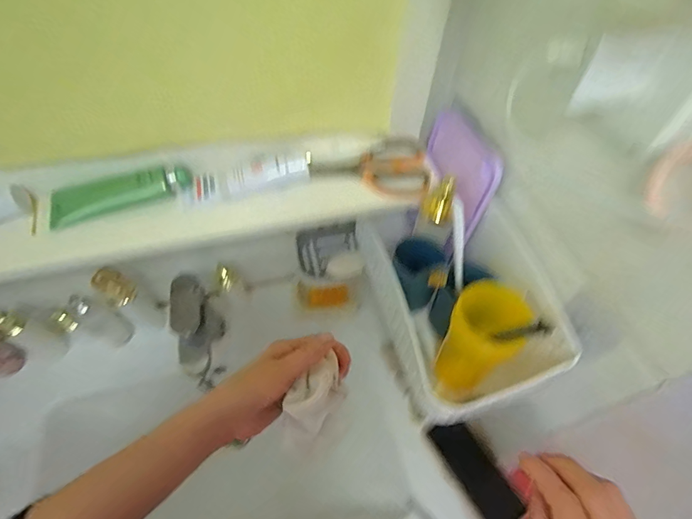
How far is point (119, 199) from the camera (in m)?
0.427
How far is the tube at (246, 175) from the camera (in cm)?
46.7
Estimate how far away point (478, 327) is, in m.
0.377
